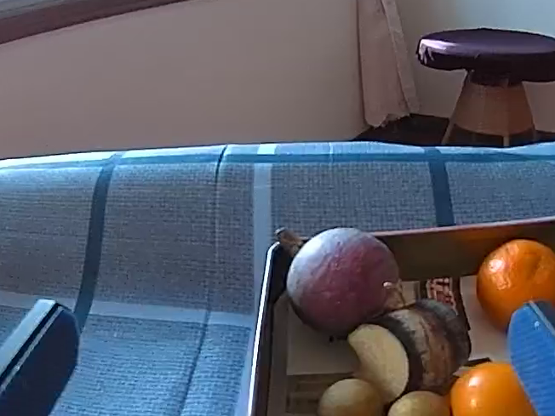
Is the round reddish-purple beetroot at (x=341, y=275) more than 10 centimetres in width? Answer in JSON.
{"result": false}
